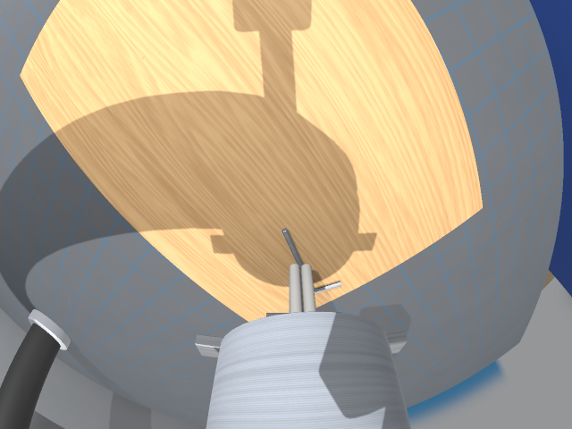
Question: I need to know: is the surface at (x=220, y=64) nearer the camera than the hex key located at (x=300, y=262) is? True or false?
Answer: True.

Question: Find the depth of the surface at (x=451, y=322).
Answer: 21.5 centimetres.

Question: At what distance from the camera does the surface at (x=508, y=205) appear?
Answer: 13.4 centimetres.

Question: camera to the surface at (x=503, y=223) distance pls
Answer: 14.3 centimetres.

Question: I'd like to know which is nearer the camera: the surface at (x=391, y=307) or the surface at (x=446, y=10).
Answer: The surface at (x=446, y=10).

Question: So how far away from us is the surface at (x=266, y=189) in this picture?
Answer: 12.3 centimetres.

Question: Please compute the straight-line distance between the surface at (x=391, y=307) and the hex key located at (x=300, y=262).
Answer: 10.4 centimetres.

